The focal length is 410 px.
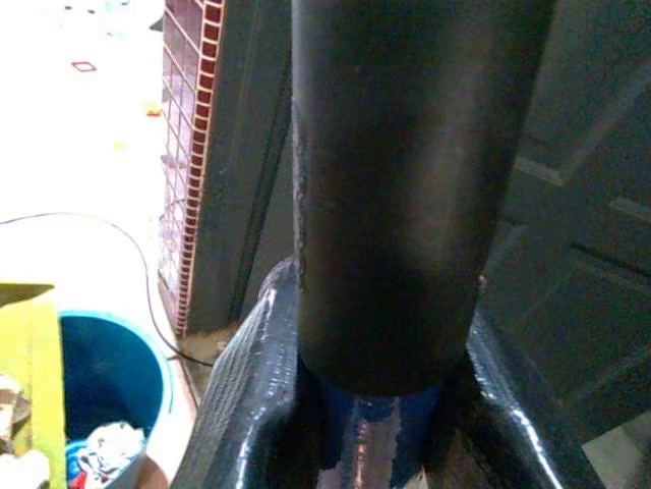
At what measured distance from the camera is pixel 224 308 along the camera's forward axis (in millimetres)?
877

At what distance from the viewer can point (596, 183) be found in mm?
546

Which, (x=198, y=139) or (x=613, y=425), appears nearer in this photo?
(x=198, y=139)

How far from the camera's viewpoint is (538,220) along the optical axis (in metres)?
0.599

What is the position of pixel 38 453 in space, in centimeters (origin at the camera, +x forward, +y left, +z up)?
(47.5, 33.0, -24.8)

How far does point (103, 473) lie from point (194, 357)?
0.954ft

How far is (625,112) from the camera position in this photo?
0.483 meters

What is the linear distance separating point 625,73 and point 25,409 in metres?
0.794

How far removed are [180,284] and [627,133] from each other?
72.4 cm

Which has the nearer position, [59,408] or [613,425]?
[59,408]

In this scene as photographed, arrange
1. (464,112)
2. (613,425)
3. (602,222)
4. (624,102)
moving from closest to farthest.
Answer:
(464,112) → (624,102) → (602,222) → (613,425)

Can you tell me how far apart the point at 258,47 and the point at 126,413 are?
2.077ft

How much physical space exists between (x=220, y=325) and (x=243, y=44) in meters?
0.630

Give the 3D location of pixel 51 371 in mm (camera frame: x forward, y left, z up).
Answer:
(526, 350, -170)

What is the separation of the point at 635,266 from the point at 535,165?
24.2 centimetres

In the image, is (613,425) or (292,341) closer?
(292,341)

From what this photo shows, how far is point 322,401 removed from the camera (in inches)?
2.44

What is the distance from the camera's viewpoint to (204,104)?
526 millimetres

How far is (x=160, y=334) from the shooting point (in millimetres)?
920

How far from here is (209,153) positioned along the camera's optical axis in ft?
1.897

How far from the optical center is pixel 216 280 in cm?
79.8

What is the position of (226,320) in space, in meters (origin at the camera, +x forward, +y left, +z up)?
(0.920, 0.220, -0.183)

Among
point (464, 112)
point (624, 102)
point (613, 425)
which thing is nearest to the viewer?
point (464, 112)
